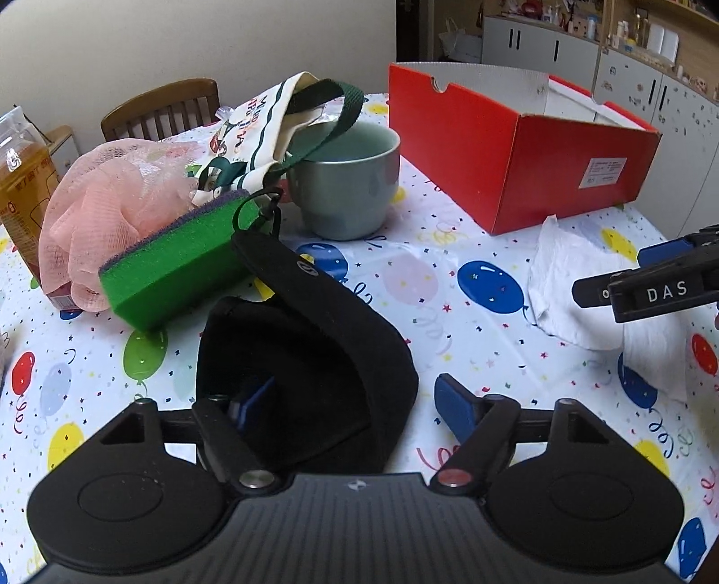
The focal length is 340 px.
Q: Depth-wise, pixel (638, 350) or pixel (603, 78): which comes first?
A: pixel (638, 350)
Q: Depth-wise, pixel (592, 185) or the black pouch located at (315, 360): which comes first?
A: black pouch located at (315, 360)
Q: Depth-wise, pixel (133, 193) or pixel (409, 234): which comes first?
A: pixel (133, 193)
